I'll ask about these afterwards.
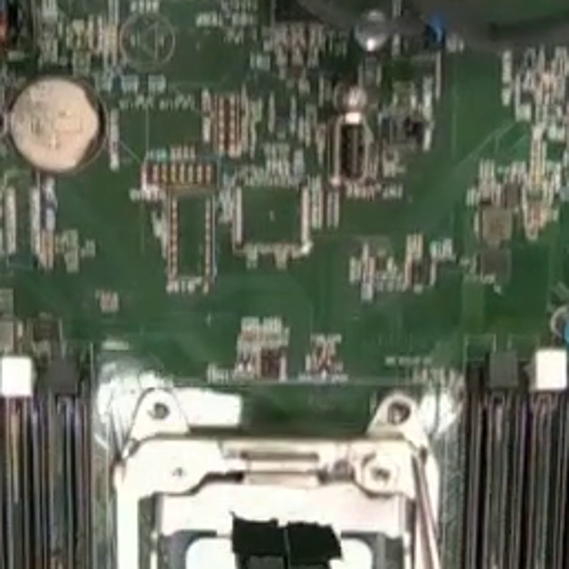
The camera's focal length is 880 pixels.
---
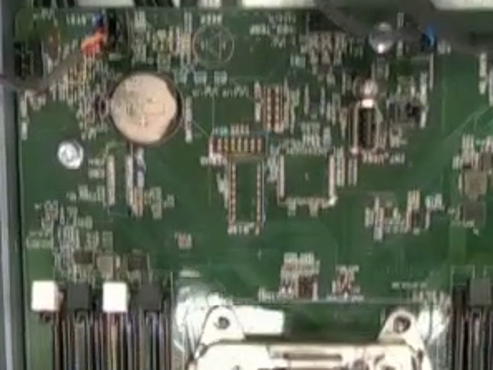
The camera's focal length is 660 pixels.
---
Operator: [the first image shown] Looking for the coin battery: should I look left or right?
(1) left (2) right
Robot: 1
